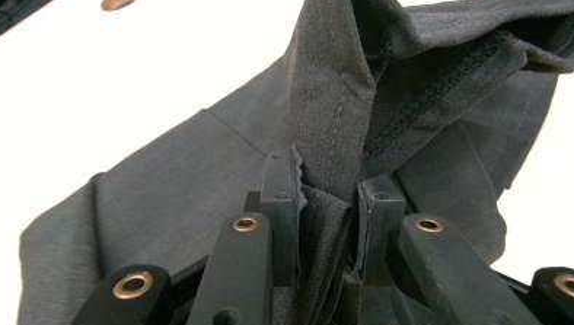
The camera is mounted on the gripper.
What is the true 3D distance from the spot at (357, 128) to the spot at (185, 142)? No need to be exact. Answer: 0.17 meters
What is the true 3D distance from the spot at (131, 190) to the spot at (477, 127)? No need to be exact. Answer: 0.23 meters
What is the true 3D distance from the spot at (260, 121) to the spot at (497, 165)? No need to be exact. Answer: 0.15 meters
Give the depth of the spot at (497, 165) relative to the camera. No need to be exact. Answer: 0.18 meters
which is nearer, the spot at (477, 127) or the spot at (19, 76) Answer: The spot at (477, 127)
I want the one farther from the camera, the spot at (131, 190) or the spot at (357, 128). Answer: The spot at (131, 190)
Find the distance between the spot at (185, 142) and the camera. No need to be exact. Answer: 0.23 meters
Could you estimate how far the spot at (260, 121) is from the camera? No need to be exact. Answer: 0.23 meters
